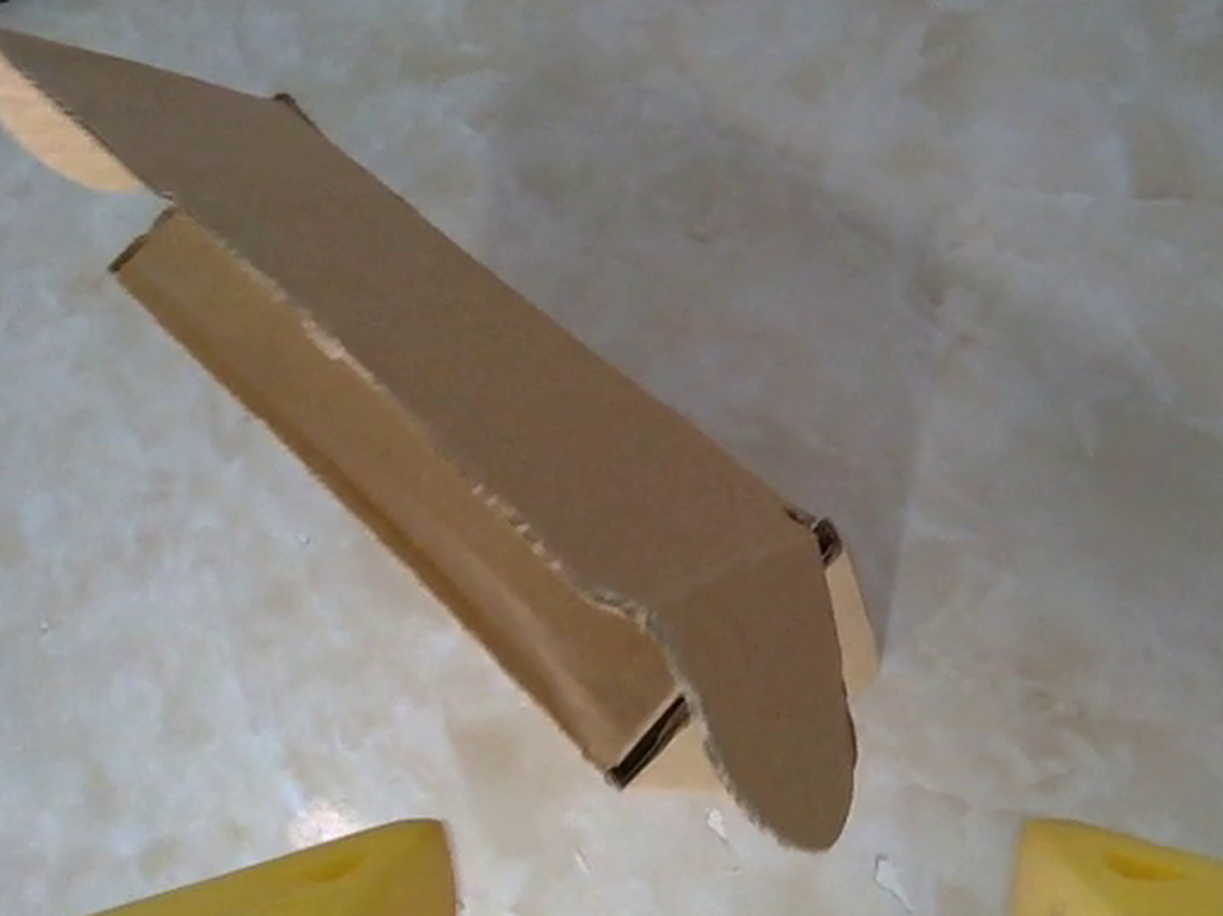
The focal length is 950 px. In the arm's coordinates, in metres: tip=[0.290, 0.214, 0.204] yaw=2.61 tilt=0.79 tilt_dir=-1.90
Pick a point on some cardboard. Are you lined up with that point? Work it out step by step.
Cardboard: at (667, 607)
Going straight down, the gripper lands at: (780, 858)
Offset right in the image ≈ -0.009 m
Offset up in the image ≈ 0.027 m
Image right, in the arm's axes = (cos(yaw), sin(yaw)) = (cos(2.61), sin(2.61)) = (-0.862, 0.507)
Image up, in the arm's axes = (-sin(yaw), cos(yaw)) = (-0.507, -0.862)
Move = offset right × image right + offset up × image up = -0.009 × (-0.862, 0.507) + 0.027 × (-0.507, -0.862) = (-0.006, -0.028) m
Goal = tip + move = (0.290, 0.214) + (-0.006, -0.028) = (0.284, 0.186) m
Length of the move = √((-0.006)² + (-0.028)²) = 0.029 m
Lined up (within 0.02 m)? 0.029 ≥ 0.02, so no
